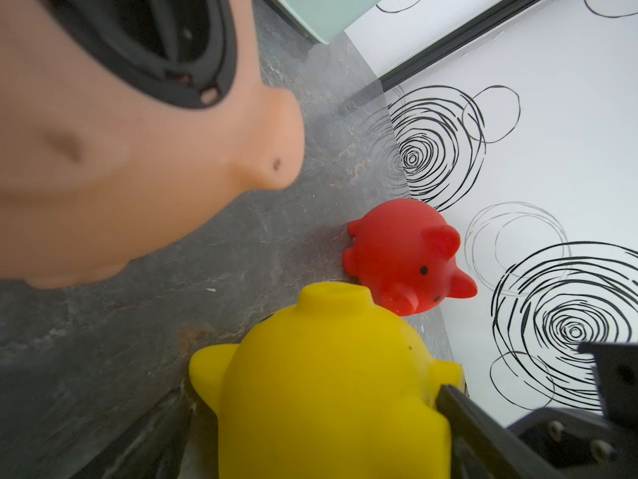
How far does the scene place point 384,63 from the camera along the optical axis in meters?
0.69

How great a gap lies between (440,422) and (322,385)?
0.04 m

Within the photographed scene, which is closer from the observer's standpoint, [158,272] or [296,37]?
[158,272]

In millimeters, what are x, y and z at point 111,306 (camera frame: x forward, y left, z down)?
(107, 85, 26)

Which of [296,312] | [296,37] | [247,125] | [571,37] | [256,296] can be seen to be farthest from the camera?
[571,37]

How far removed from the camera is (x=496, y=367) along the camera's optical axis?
2.107 ft

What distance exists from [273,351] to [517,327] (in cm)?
71.9

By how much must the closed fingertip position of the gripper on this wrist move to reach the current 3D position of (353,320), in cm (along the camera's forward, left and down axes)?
(0.7, -1.6, -2.3)

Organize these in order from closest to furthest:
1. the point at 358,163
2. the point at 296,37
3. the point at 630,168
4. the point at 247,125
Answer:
the point at 247,125 → the point at 296,37 → the point at 358,163 → the point at 630,168

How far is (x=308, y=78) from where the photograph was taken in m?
0.33

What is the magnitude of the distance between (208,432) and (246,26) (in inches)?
6.12

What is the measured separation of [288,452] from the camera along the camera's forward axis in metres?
0.08

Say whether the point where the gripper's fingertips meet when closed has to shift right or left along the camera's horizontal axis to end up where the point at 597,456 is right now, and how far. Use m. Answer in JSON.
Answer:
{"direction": "right", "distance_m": 0.100}

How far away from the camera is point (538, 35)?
1.969ft

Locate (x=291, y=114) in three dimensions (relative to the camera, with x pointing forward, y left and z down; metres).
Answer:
(0.075, 0.008, -0.032)

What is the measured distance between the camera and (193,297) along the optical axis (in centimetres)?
13.8

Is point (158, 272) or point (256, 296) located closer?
point (158, 272)

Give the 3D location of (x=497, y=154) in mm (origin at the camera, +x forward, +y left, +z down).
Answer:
(638, -415, -185)

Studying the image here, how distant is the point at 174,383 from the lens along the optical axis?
0.12m

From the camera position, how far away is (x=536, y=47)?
60.1 centimetres

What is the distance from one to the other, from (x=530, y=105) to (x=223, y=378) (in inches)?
30.78

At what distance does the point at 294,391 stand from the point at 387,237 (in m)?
0.19

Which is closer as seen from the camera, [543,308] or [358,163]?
[358,163]

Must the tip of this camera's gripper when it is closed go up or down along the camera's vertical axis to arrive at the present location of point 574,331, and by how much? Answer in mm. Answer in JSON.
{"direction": "down", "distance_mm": 128}

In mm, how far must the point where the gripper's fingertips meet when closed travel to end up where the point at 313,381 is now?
13

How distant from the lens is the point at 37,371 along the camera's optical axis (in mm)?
86

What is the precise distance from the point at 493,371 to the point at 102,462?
78.6cm
